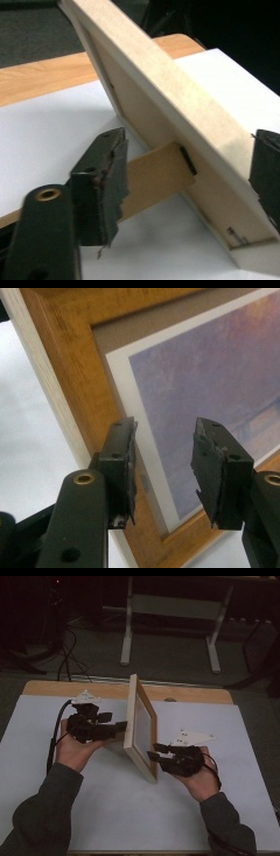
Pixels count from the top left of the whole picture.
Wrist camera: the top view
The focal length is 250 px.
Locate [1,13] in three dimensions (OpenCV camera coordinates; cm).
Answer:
(-81.4, -75.2, 158.8)

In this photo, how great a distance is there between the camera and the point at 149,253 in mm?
256

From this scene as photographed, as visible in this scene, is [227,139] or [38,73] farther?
[38,73]

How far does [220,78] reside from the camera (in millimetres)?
488

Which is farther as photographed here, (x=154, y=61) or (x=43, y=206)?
(x=154, y=61)

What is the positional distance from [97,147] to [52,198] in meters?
0.025

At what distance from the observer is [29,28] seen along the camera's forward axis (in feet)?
5.076

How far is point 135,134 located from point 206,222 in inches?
5.59

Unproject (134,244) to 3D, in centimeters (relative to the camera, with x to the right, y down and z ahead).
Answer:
(-0.5, 10.7, 26.0)

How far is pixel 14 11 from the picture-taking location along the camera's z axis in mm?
1628

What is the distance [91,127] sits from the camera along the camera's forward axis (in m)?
0.348

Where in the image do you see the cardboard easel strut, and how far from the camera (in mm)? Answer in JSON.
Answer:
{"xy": [155, 175], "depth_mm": 185}

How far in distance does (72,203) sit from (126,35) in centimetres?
11.6

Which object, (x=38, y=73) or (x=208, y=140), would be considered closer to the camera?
(x=208, y=140)

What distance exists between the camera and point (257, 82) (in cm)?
50.7

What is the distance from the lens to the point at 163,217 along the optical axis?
0.928 ft

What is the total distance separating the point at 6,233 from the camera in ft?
0.232

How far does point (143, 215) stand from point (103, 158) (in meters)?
0.214
